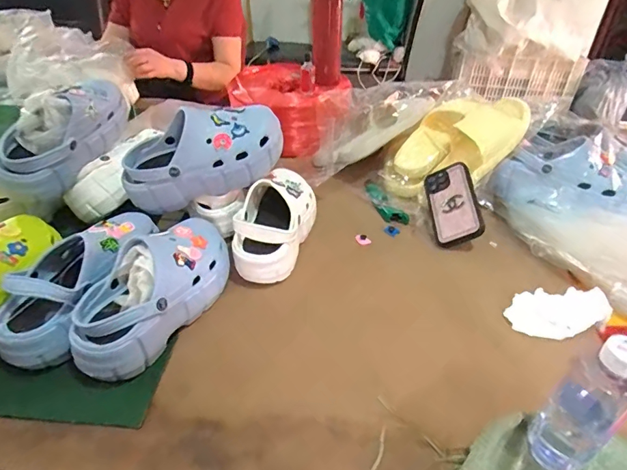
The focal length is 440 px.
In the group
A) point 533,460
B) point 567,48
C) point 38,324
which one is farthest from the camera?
point 567,48

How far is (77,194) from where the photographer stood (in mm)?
698

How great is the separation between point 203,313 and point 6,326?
229 mm

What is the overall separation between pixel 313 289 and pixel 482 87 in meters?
1.823

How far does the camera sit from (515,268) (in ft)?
2.241

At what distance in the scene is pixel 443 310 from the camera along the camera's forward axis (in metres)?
0.570

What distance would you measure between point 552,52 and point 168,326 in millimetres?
2075

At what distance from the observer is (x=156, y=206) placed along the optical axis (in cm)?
67.6

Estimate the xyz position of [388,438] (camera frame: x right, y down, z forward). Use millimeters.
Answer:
(82, 222, 477)

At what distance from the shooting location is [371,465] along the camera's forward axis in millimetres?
460

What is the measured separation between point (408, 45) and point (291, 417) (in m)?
2.040

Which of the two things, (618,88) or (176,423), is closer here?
(176,423)

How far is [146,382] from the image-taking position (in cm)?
53.5

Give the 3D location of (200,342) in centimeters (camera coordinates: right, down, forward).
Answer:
(-14.7, 14.0, 57.2)

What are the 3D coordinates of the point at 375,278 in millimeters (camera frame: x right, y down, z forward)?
(100, 69, 702)

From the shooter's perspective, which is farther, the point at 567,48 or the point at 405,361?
the point at 567,48

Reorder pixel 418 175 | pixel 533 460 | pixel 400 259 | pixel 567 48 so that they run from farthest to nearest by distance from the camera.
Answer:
1. pixel 567 48
2. pixel 418 175
3. pixel 400 259
4. pixel 533 460

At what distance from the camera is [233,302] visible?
2.047 ft

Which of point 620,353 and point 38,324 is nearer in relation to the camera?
point 620,353

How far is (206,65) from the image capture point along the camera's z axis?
1232 millimetres

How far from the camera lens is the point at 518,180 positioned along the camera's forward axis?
74.4cm

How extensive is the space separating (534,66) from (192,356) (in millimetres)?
2059

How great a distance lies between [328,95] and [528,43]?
1.494 m
